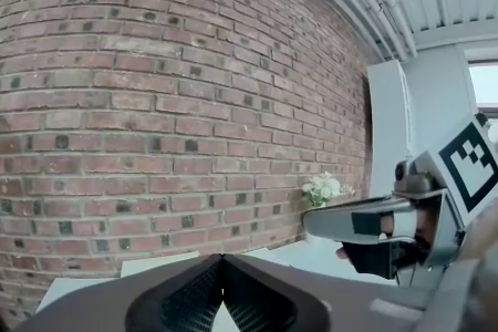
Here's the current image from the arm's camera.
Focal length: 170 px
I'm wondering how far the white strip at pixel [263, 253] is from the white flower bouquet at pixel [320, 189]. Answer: 34.3 cm
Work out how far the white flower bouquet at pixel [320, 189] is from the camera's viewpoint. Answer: 61.6 cm
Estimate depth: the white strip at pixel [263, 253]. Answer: 62.2 cm
